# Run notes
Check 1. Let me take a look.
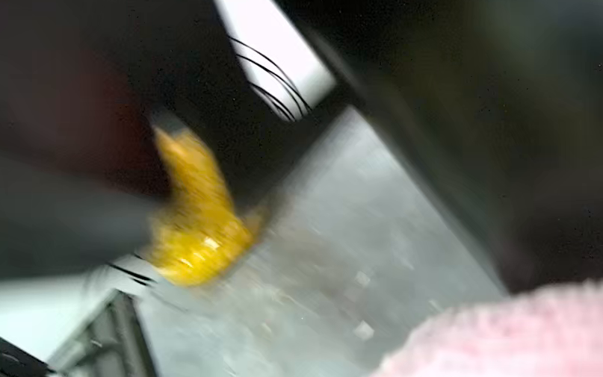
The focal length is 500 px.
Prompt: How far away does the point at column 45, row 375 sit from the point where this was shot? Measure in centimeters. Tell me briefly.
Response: Looks like 40.0 centimetres.

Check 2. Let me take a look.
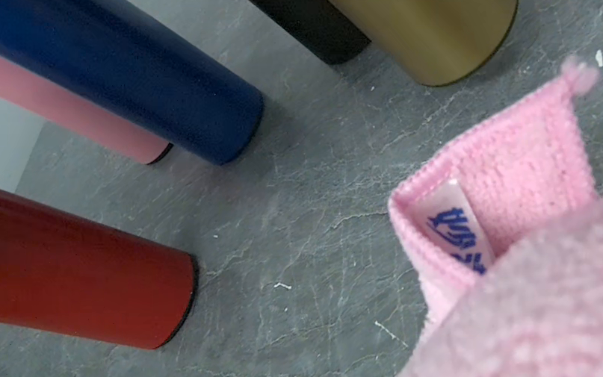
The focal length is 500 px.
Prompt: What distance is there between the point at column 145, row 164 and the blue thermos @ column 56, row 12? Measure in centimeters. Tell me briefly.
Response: roughly 21.0 centimetres

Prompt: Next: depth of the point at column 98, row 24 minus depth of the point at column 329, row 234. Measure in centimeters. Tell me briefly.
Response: 4.4 centimetres farther.

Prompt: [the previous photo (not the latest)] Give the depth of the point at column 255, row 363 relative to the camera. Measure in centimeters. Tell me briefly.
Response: About 40.6 centimetres from the camera.

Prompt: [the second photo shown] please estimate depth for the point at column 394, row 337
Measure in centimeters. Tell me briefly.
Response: That's 23.0 centimetres.

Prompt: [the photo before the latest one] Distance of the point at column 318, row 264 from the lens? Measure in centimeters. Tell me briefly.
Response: I'd say 43.4 centimetres.

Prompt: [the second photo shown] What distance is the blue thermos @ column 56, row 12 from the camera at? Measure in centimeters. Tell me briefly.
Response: Its depth is about 32.4 centimetres.

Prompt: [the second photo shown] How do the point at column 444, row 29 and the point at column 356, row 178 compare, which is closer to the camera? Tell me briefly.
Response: That would be the point at column 444, row 29.

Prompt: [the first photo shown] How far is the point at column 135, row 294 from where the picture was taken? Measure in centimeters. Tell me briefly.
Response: About 68.8 centimetres.

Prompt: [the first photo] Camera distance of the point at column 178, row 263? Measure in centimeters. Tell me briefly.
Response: 53.8 centimetres or so.

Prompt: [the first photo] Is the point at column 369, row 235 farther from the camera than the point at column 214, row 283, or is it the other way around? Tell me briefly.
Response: The point at column 214, row 283 is deeper.

